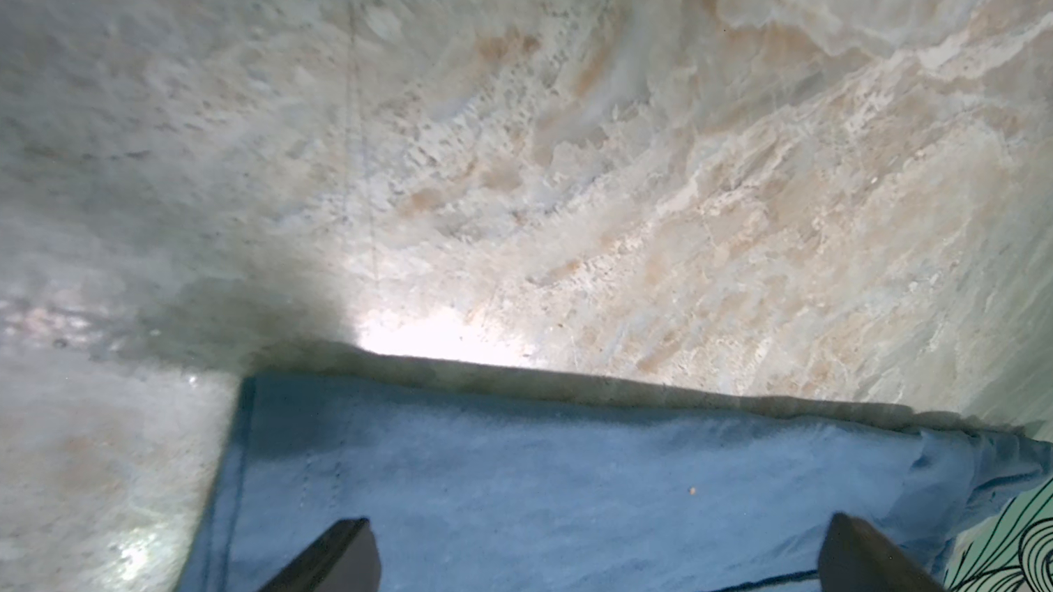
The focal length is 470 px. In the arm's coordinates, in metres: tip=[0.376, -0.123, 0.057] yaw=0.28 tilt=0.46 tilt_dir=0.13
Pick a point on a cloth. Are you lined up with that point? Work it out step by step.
Cloth: pixel (597, 543)
Spot straight below the gripper: (521, 376)
Gap right in the picture ≈ 0.022 m
Gap up in the picture ≈ -0.085 m
Picture right, in the arm's axes = (cos(yaw), sin(yaw)) = (cos(0.28), sin(0.28)) = (0.961, 0.276)
Picture up, in the arm's axes = (-sin(yaw), cos(yaw)) = (-0.276, 0.961)
Move = gap right × picture right + gap up × picture up = 0.022 × (0.961, 0.276) + (-0.085) × (-0.276, 0.961) = (0.045, -0.076) m
Target = tip + move = (0.376, -0.123) + (0.045, -0.076) = (0.421, -0.199) m
Distance to move = √(0.045² + (-0.076)²) = 0.088 m
Lined up (within 0.02 m)? 0.088 ≥ 0.02, so no
